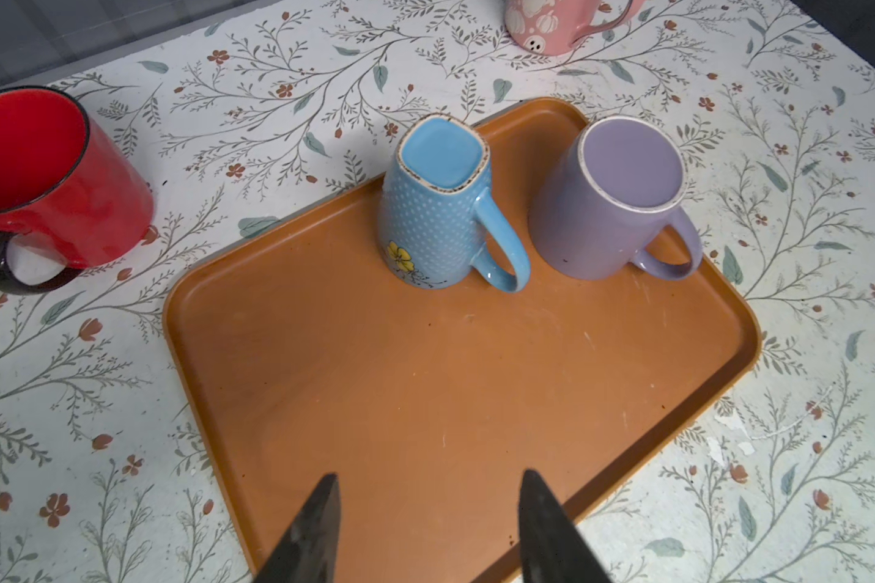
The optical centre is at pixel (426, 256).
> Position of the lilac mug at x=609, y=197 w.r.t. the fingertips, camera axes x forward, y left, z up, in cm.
16.1, -11.2, 8.7
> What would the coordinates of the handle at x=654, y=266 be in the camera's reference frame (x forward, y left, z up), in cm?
31.4, -17.2, -0.5
